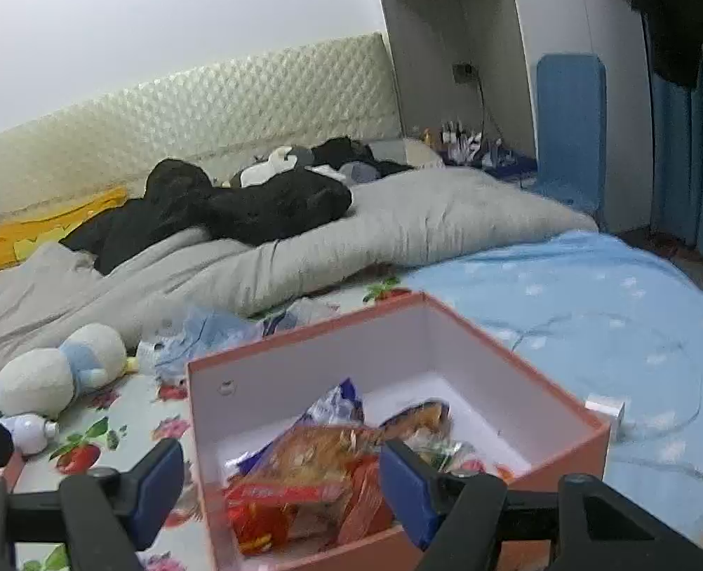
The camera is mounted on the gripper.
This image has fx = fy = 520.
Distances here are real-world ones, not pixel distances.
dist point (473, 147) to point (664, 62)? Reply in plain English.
Roughly 1.08 m in a straight line.

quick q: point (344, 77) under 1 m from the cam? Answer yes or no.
No.

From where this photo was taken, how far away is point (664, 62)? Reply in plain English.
It's about 1.18 m away.

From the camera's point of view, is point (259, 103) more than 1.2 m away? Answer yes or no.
Yes.

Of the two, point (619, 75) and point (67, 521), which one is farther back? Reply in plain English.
Point (619, 75) is deeper.

